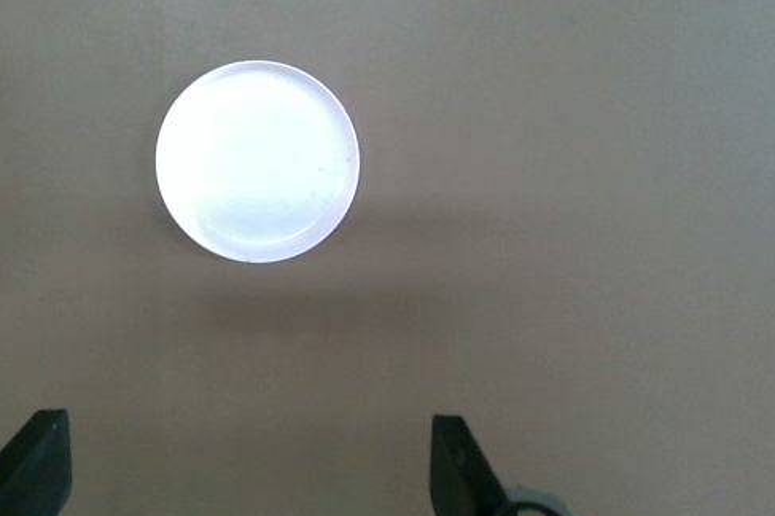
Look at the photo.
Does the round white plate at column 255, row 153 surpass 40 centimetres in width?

no

